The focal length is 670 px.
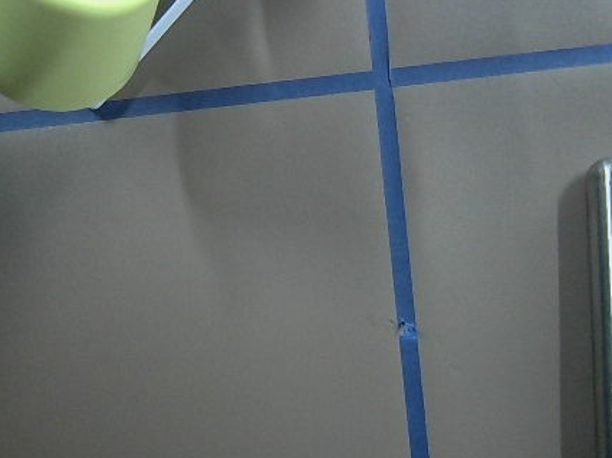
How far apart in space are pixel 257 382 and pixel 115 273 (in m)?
0.097

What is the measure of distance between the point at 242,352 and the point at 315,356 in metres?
0.040

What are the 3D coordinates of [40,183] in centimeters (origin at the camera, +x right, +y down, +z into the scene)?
(-14.2, -2.5, 35.8)

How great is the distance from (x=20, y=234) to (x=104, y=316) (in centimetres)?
6.3

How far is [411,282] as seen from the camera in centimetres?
35.8

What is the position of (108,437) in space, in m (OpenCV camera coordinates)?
(-0.109, 0.115, 0.363)

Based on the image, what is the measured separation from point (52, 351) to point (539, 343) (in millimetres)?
263

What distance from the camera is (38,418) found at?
14.28 inches

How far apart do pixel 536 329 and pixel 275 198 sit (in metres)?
0.156

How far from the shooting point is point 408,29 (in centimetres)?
35.3

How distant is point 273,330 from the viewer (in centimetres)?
35.9

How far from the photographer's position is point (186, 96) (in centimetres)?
35.5

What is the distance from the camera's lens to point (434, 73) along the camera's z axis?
35.3cm

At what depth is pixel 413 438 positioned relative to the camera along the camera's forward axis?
36.1cm

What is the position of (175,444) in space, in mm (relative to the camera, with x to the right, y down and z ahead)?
(-71, 118, 363)

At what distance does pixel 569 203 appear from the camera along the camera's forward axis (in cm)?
35.5

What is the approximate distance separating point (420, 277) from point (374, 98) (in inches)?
3.86

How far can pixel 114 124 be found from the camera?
1.169ft
